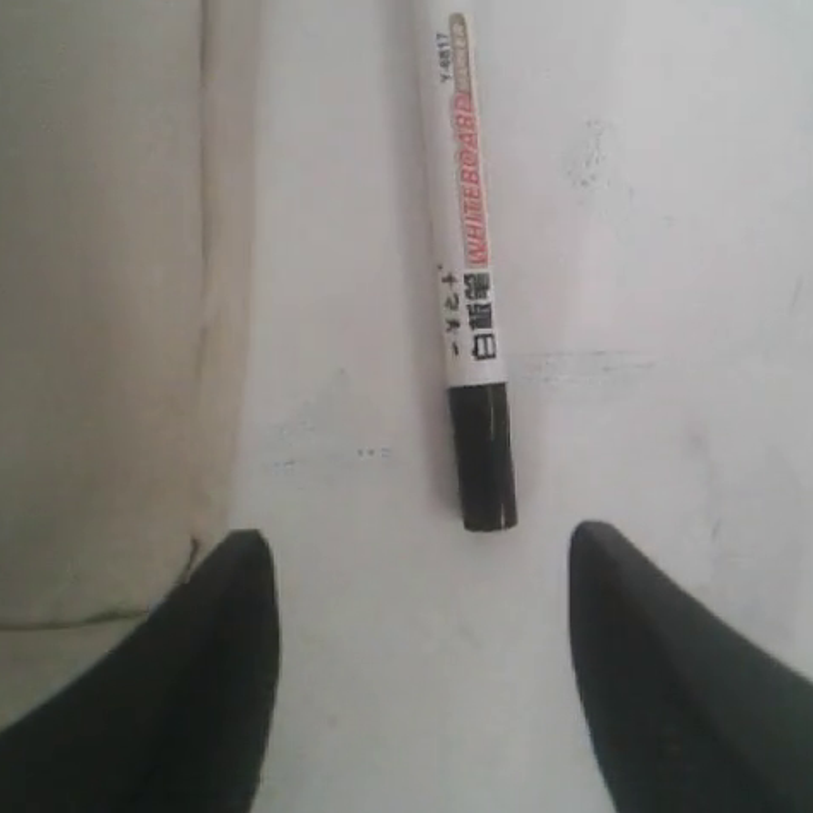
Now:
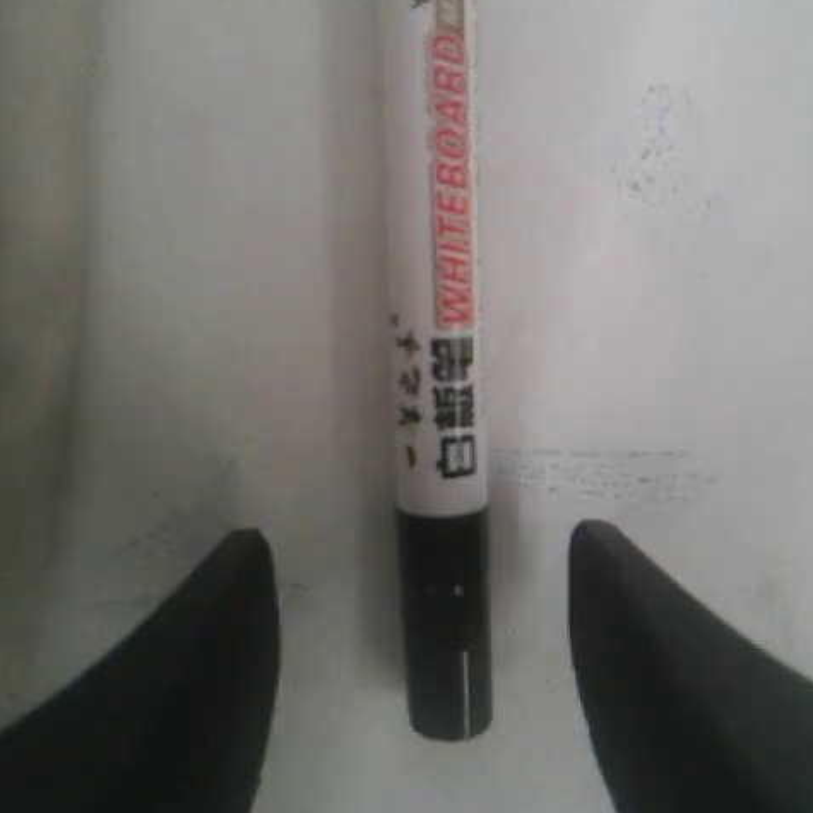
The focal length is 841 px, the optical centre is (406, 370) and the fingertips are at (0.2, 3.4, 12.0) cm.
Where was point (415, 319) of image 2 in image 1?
[452, 263]
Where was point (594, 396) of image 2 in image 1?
[569, 316]
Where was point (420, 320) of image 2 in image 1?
[456, 264]
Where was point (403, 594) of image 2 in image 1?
[455, 441]
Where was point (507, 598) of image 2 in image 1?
[521, 449]
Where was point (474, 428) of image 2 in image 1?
[493, 329]
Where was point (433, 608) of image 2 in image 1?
[475, 443]
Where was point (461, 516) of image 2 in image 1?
[489, 384]
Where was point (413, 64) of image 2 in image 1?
[443, 113]
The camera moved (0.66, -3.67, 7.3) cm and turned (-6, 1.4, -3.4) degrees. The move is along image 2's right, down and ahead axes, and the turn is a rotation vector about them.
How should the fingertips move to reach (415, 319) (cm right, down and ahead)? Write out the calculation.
Match in image 1: (452, 263)
Lens distortion: small
With the camera's turn undone = (452, 263) rotated by (6, -1.4, 3.4) degrees = (441, 175)
Disparity in y = 175 - 319 = -144 px
Pixels from centre = 175 - 370 = -195 px
Depth = (focal length * move down - pixels from centre * move ahead) / disparity = (841 * (-3.67) - (-195) * 7.3) / (-144) = (-3086.47 - (-1423.5)) / (-144) = -1662.97 / (-144) = 11.5 cm
Right of the camera = (x - centre x) * depth / focal length = (415 - 406) * 11.5 / 841 = 0.1 cm
Down from the camera = (y - centre y) * depth / focal length = (319 - 370) * 11.5 / 841 = -0.7 cm
From the fingertips = (right, down, depth) - fingertips = (0.1, -0.7, 11.5) - (0.2, 3.4, 12.0) = (-0.1, -4.1, -0.5) cm
Between the fingers? no
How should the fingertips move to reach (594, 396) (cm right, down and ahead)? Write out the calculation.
Match in image 1: (569, 316)
Lens distortion: small
With the camera's turn undone = (569, 316) rotated by (6, -1.4, 3.4) degrees = (555, 236)
Disparity in y = 236 - 396 = -160 px
Pixels from centre = 236 - 370 = -134 px
Depth = (focal length * move down - pixels from centre * move ahead) / disparity = (841 * (-3.67) - (-134) * 7.3) / (-160) = (-3086.47 - (-978.2)) / (-160) = -2108.27 / (-160) = 13.2 cm
Right of the camera = (x - centre x) * depth / focal length = (594 - 406) * 13.2 / 841 = 3.0 cm
Down from the camera = (y - centre y) * depth / focal length = (396 - 370) * 13.2 / 841 = 0.4 cm
From the fingertips = (right, down, depth) - fingertips = (3.0, 0.4, 13.2) - (0.2, 3.4, 12.0) = (2.8, -3.0, 1.2) cm
Between the fingers? no
